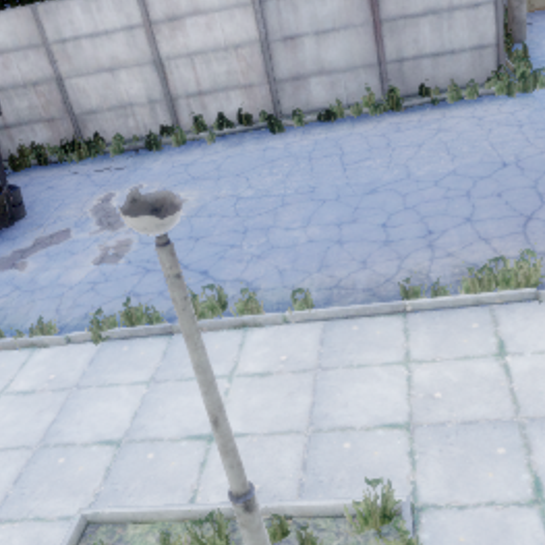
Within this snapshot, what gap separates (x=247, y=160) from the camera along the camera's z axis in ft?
47.9

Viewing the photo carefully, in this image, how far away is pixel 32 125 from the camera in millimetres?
18308

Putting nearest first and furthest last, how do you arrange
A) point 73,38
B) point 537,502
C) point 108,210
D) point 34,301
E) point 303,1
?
point 537,502 → point 34,301 → point 108,210 → point 303,1 → point 73,38

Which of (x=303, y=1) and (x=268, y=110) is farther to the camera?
(x=268, y=110)

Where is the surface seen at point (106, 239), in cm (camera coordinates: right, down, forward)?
(-301, -60, 1216)

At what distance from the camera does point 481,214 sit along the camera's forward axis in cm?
997

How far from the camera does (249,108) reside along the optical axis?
17.2 metres

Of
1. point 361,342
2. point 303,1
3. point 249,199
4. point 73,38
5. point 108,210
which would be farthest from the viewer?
point 73,38

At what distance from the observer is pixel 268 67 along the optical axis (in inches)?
652

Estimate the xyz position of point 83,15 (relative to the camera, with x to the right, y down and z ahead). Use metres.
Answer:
(-4.63, -6.32, 16.60)

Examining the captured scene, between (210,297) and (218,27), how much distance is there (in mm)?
9838

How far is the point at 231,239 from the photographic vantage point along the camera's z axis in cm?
1104

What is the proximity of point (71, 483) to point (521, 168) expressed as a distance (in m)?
8.63

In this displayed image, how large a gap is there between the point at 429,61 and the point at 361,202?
6464 millimetres

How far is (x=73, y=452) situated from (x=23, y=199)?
9.77 m

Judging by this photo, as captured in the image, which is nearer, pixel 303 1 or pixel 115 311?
pixel 115 311

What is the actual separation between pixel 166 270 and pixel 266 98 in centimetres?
1428

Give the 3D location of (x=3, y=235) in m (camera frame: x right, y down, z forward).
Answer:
(-5.41, -0.74, 13.51)

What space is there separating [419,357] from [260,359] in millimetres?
1856

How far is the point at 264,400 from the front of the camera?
7.10 meters

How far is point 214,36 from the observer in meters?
16.4

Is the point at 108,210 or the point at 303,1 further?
the point at 303,1

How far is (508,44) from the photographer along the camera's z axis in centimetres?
1791
